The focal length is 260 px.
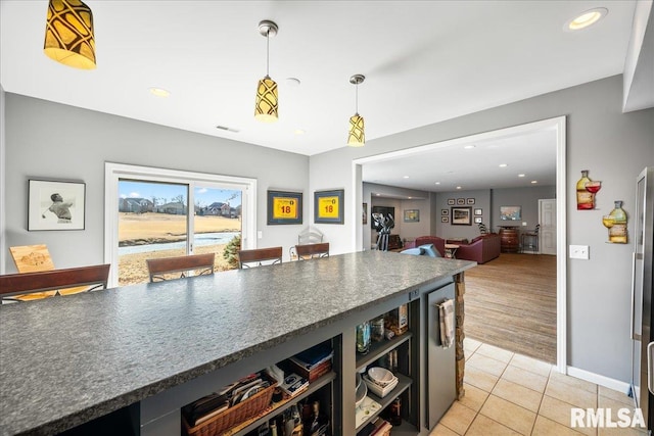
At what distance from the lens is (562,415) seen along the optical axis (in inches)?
70.2

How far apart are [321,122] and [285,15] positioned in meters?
1.62

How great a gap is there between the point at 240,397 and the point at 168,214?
10.2 feet

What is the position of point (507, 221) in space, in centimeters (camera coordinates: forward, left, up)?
(967, -682, -12)

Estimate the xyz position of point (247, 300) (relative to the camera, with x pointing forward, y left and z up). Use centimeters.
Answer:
(116, 36, -38)

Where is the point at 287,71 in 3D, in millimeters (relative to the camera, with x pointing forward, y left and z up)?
(2055, 316, 1173)

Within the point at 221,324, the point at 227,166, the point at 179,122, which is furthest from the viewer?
the point at 227,166

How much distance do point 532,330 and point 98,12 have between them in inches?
187

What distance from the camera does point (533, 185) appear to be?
29.3 feet

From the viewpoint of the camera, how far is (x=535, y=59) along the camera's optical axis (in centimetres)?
189

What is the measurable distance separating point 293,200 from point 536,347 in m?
3.74

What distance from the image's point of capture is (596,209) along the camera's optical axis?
83.7 inches

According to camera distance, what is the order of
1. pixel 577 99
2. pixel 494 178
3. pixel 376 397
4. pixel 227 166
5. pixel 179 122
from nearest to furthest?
pixel 376 397 → pixel 577 99 → pixel 179 122 → pixel 227 166 → pixel 494 178

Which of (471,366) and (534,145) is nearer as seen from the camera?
(471,366)

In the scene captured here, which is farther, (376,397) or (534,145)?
(534,145)

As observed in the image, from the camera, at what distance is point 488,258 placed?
24.9 feet

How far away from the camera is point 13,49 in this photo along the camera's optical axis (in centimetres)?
177

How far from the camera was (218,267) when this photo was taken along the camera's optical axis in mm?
3869

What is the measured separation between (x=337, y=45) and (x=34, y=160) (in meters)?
3.04

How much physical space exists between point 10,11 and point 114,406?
88.3 inches

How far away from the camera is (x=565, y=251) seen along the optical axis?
225cm

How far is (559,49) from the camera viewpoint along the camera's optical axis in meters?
1.78

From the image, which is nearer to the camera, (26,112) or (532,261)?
(26,112)
